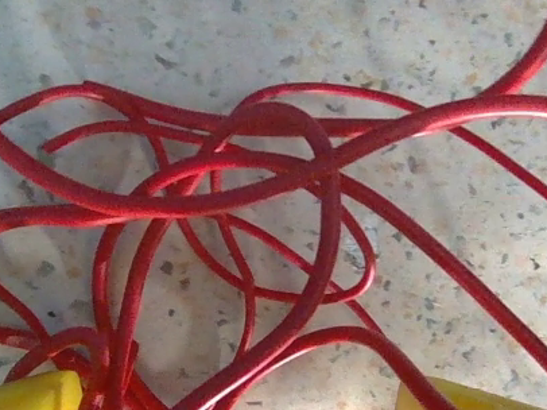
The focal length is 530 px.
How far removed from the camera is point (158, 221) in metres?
0.090

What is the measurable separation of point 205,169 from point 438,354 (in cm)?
6.9

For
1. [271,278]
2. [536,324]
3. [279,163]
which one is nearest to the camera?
[279,163]

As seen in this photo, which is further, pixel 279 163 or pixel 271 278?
pixel 271 278

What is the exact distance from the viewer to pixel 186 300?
9.9 centimetres

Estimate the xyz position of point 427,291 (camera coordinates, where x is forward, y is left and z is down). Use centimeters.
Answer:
(11.5, -3.3, 1.9)

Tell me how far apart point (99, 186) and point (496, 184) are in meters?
0.083

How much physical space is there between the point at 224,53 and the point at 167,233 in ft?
0.114

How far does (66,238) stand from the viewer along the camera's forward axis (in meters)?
0.091

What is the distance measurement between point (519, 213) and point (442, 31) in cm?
4.3

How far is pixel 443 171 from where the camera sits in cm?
11.3

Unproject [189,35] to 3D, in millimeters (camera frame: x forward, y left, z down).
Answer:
(94, 15, -30)

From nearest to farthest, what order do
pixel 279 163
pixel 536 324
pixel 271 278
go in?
pixel 279 163 → pixel 271 278 → pixel 536 324

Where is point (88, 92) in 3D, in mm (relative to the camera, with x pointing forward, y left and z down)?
(88, 32, -19)

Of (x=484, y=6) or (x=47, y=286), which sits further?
(x=484, y=6)

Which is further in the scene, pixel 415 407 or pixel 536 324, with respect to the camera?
pixel 536 324

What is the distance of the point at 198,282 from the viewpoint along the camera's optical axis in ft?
0.326

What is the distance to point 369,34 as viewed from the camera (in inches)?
4.11

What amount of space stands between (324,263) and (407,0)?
6.2cm

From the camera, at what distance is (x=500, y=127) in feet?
0.381

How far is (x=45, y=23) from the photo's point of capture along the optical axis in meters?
0.086

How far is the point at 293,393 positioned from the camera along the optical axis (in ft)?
0.354
